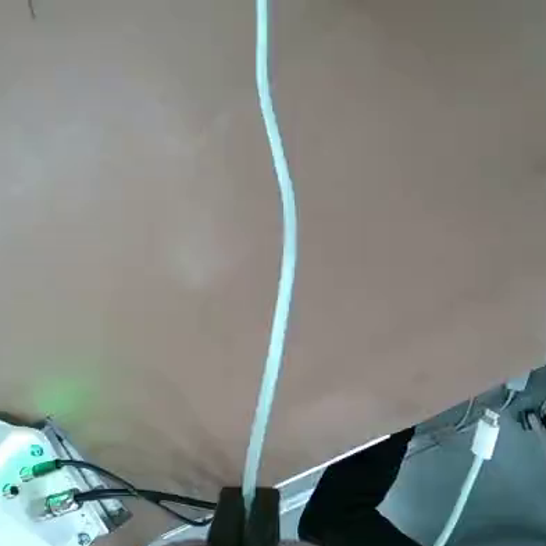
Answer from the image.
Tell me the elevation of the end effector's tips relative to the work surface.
37.0 cm
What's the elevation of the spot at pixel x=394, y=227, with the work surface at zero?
0.0 cm
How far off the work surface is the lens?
49.0 cm
